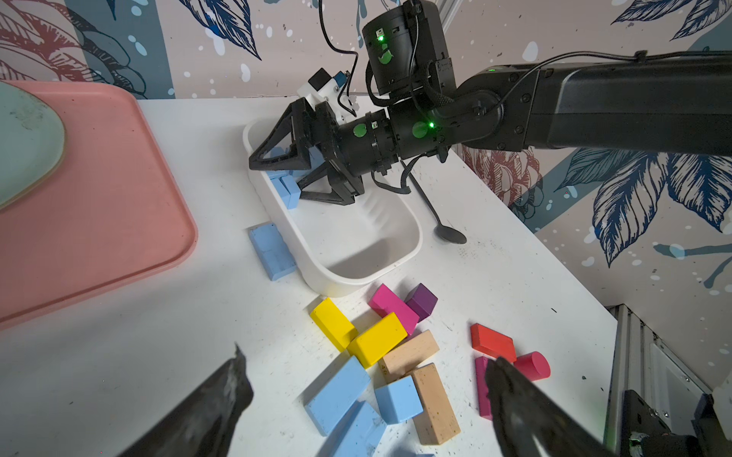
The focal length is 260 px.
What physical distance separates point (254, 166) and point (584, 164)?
2.106 feet

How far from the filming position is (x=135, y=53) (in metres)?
0.343

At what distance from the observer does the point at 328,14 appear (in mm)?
480

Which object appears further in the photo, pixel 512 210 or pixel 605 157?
pixel 512 210

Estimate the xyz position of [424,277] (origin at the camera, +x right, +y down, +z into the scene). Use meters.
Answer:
(0.089, 0.075, 0.380)

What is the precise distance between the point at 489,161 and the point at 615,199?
260 millimetres

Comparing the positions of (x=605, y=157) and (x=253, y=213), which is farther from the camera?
(x=605, y=157)

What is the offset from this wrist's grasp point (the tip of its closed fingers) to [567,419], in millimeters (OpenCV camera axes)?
(51, -4, -30)

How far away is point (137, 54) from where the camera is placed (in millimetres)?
345

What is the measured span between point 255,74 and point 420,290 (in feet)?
1.479

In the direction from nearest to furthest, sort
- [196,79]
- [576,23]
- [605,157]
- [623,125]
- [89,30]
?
[623,125] < [89,30] < [196,79] < [576,23] < [605,157]

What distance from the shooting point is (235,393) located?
0.289 ft

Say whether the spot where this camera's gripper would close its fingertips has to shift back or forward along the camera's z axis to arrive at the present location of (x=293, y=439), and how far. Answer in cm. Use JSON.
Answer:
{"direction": "forward", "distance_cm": 12.2}

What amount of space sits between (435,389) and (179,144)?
41.3 centimetres

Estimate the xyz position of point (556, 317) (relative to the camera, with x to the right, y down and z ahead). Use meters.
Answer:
(0.336, 0.155, 0.449)

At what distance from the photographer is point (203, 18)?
0.365m

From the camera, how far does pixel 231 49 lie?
16.36 inches

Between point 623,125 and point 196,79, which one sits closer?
point 623,125

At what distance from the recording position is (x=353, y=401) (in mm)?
238

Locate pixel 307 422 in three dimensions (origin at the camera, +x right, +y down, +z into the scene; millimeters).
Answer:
(-51, 166, 227)

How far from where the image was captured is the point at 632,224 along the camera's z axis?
519 millimetres

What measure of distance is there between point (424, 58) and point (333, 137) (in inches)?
4.17

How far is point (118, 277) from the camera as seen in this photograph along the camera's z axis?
23.0 centimetres

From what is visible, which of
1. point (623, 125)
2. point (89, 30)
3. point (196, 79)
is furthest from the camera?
point (196, 79)

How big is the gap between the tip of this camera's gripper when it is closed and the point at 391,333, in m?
0.194

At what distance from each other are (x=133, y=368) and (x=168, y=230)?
0.122 m

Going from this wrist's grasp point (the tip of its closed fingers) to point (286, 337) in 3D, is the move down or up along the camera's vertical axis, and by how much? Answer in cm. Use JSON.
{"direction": "down", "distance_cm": 5.8}
